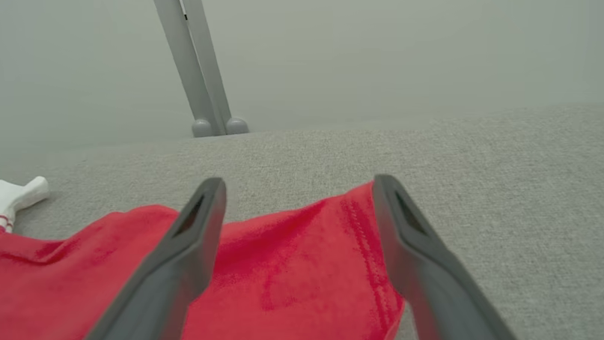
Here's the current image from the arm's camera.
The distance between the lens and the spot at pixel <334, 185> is 10 inches.
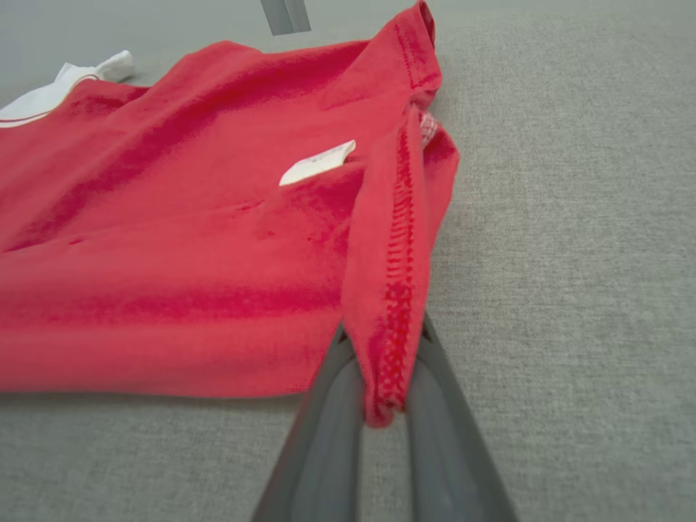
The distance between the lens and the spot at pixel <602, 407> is 4 inches.
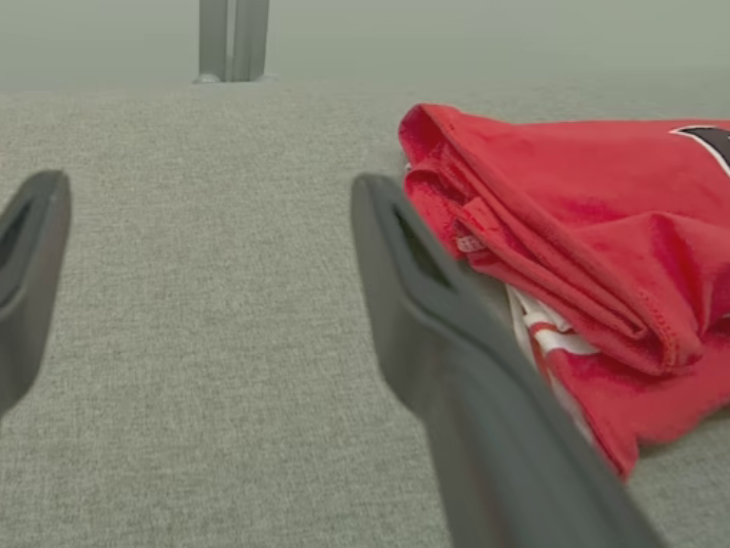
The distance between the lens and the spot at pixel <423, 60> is 34 inches.
